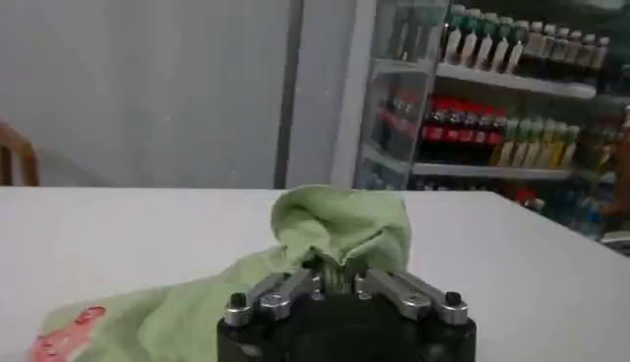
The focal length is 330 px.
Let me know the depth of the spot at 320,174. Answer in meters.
1.81
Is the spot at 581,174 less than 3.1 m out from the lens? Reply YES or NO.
YES.
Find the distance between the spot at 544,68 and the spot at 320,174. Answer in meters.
1.12
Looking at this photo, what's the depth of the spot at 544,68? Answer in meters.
1.32
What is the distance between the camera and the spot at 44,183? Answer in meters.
1.43
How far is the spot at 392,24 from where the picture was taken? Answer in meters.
1.26
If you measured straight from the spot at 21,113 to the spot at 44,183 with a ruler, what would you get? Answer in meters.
0.31
